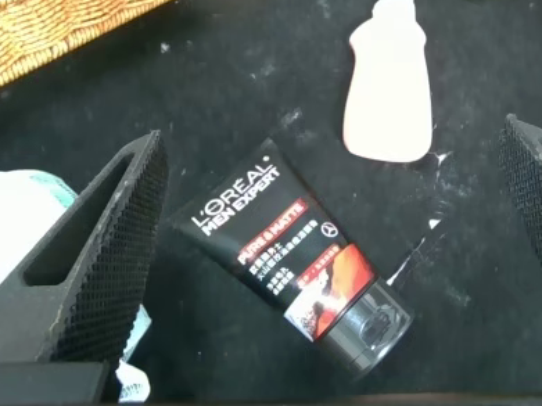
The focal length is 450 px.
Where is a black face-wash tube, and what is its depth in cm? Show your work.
Location: (259, 225)
Opposite edges: (222, 183), (371, 367)
Size in the image = √((371 − 222)² + (367 − 183)²) = 237 px
True size ≈ 12.2 cm
Depth = focal length × true size ÷ size in the image = 450 × 12.2 ÷ 237 = 23.2 cm
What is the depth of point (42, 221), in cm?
15.9
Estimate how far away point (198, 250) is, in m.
0.244
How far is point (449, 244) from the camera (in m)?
0.282
